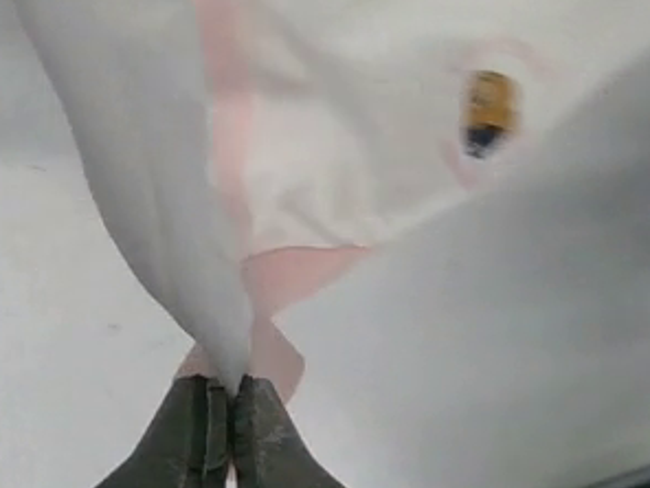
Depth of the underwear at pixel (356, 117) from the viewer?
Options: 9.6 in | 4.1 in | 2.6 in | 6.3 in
9.6 in
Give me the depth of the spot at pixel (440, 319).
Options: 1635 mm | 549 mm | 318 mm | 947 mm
318 mm
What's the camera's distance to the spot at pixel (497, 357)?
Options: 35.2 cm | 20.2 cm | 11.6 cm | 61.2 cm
35.2 cm
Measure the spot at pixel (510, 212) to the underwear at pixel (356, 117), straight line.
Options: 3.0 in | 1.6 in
3.0 in
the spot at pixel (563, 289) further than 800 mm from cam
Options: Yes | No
No
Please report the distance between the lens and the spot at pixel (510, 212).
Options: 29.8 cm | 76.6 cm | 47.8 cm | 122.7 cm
29.8 cm
